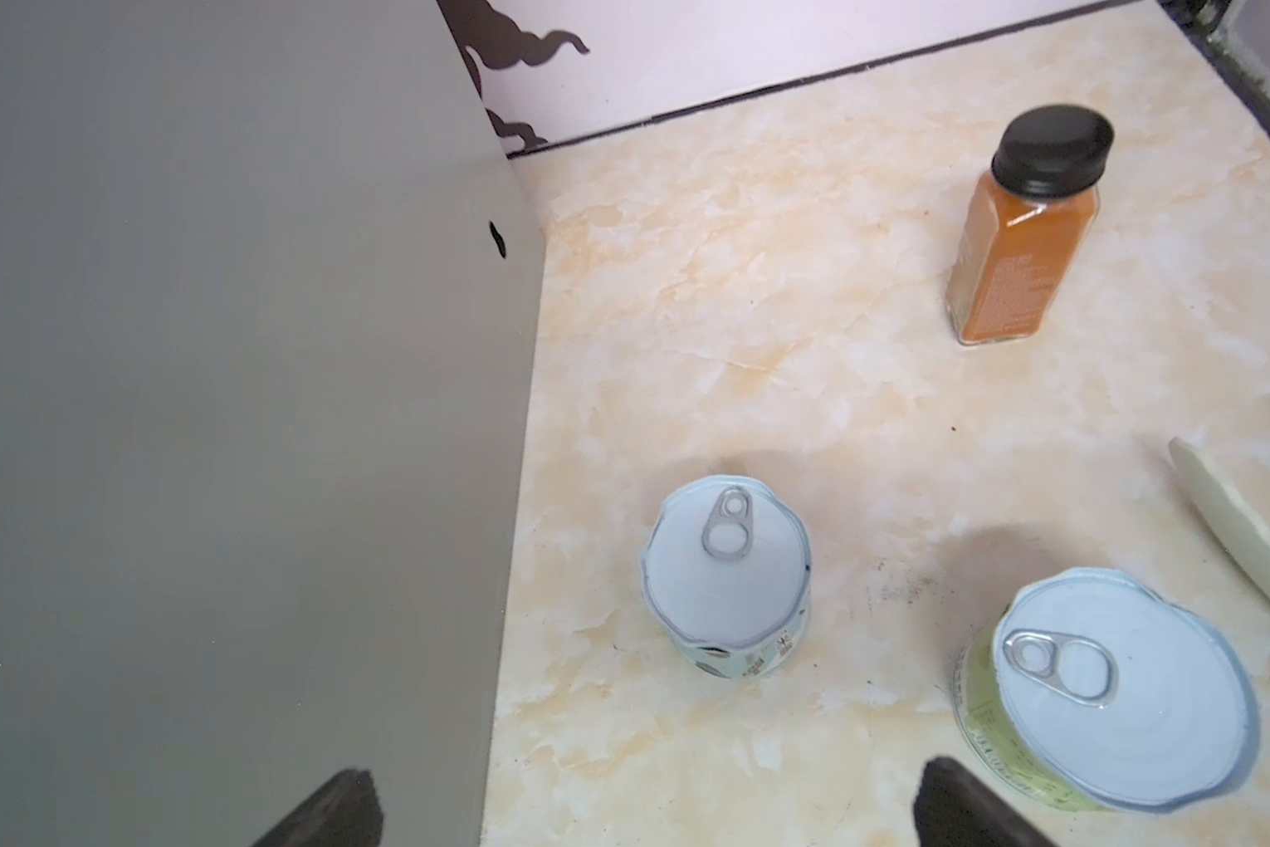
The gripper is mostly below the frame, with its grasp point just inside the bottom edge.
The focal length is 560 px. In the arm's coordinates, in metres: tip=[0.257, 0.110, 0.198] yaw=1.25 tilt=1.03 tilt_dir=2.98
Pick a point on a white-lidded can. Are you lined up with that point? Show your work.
White-lidded can: at (725, 562)
Where the gripper would land if lowered vertically: (748, 813)
Offset right in the image ≈ 0.006 m (as if seen from straight overhead; perspective puts the point's pixel left of the landing spot)
Offset up in the image ≈ 0.087 m
Image right, in the arm's axes = (cos(yaw), sin(yaw)) = (cos(1.25), sin(1.25)) = (0.315, 0.949)
Image up, in the arm's axes = (-sin(yaw), cos(yaw)) = (-0.949, 0.315)
Move = offset right · image right + offset up · image up = 0.006 · (0.315, 0.949) + 0.087 · (-0.949, 0.315) = (-0.081, 0.033) m
Target = tip + move = (0.257, 0.110) + (-0.081, 0.033) = (0.176, 0.143) m
Distance to move = √((-0.081)² + 0.033²) = 0.087 m
Lined up (within 0.02 m)? 0.087 ≥ 0.02, so no
